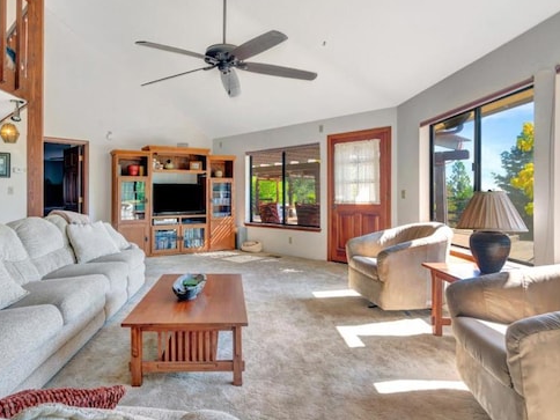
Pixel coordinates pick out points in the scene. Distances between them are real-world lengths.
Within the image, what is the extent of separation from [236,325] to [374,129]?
4.13 metres

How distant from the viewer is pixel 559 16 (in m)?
2.43

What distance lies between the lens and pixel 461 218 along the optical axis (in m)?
2.47

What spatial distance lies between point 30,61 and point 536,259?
510 cm

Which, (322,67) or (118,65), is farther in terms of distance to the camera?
(118,65)

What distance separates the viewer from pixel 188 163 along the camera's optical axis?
21.6ft

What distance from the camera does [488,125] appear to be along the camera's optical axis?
3319mm

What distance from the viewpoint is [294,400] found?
72.4 inches

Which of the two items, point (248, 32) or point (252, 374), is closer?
point (252, 374)

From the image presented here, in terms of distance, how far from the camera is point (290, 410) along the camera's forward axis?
176 cm

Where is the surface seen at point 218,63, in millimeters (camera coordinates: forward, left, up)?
(2818, 543, 1272)

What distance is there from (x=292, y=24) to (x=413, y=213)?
9.29 feet

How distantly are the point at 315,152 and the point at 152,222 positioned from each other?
3.24 meters

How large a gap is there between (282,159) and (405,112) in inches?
92.4

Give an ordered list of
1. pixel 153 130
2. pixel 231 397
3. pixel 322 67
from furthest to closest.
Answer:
pixel 153 130, pixel 322 67, pixel 231 397

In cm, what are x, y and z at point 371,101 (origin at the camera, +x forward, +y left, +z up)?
(493, -131, 158)

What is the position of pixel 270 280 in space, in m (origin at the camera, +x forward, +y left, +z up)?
(4.33, 0.14, -0.92)

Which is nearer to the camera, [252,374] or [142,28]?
[252,374]

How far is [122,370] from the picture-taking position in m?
2.05

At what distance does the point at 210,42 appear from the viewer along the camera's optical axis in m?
4.60

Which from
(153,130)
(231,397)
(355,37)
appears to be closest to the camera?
(231,397)

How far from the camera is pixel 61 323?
1.89m

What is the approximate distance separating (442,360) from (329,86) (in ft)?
12.2
